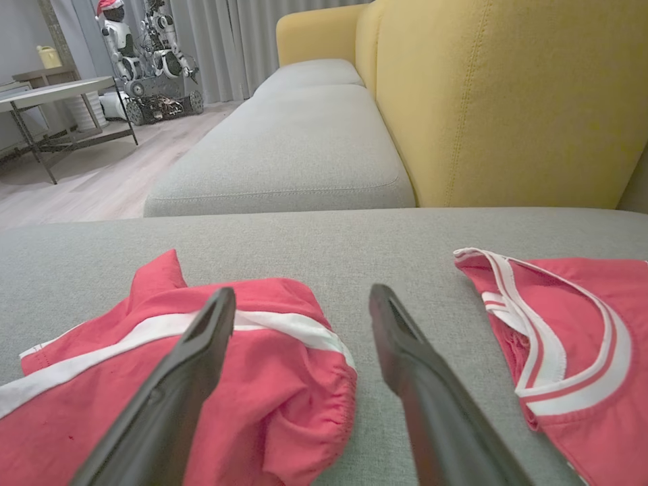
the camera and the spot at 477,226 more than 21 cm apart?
Yes
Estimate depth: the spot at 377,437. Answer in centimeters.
19.9
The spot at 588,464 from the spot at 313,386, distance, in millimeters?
148
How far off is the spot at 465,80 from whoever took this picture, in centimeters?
50.9
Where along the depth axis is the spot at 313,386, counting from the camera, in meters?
0.186
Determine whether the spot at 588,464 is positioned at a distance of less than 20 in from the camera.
Yes
